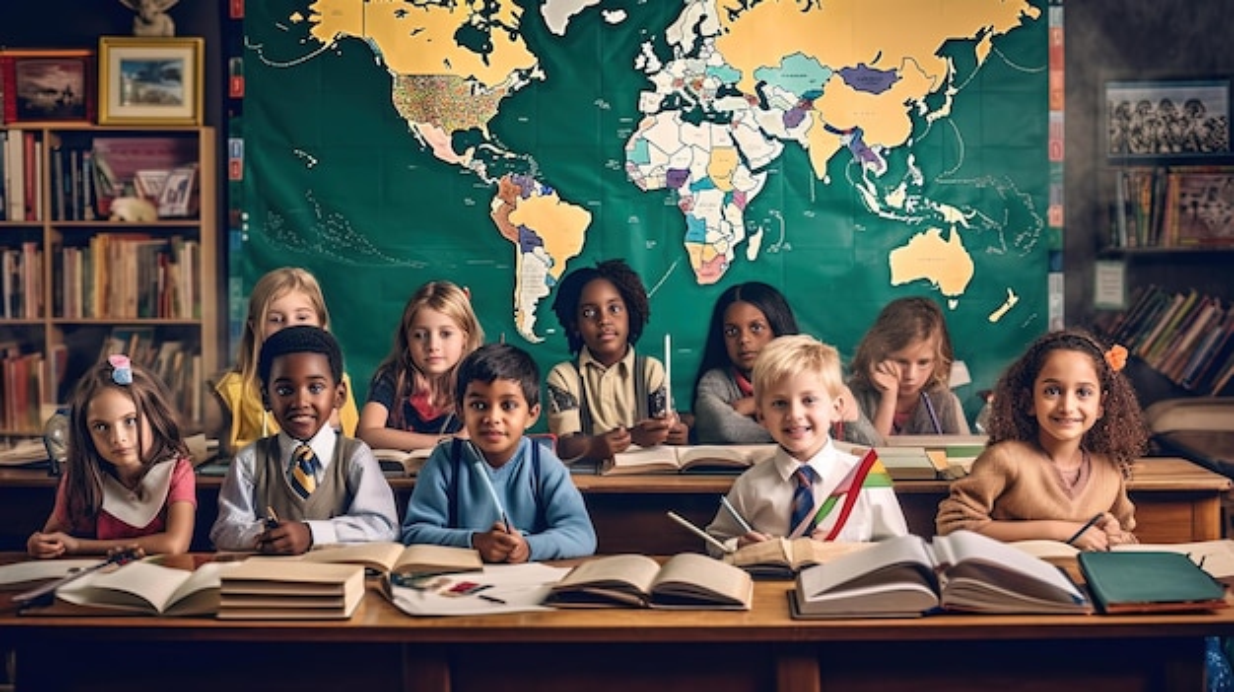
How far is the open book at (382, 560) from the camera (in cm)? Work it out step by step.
Endpoints: (305, 554), (483, 562)
True span ~ 31.1 cm
Span in the image = sqrt((483 - 305)**2 + (562 - 554)**2) = 178 px
Focal length ~ 1640 px
Distance = focal length * true span / span in the image = 1640 * 31.1 / 178 = 286.5 cm
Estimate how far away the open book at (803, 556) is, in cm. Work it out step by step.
Endpoints: (723, 560), (868, 543)
True span ~ 25.5 cm
Span in the image = sqrt((868 - 723)**2 + (560 - 543)**2) = 146 px
Distance = focal length * true span / span in the image = 1640 * 25.5 / 146 = 286.4 cm
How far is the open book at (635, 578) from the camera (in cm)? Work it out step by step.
Endpoints: (547, 592), (753, 595)
True span ~ 32.8 cm
Span in the image = sqrt((753 - 547)**2 + (595 - 592)**2) = 206 px
Distance = focal length * true span / span in the image = 1640 * 32.8 / 206 = 261.1 cm
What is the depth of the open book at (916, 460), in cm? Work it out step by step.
Endpoints: (878, 449), (984, 449)
True span ~ 27.2 cm
Span in the image = 984 - 878 = 106 px
Distance = focal length * true span / span in the image = 1640 * 27.2 / 106 = 420.8 cm
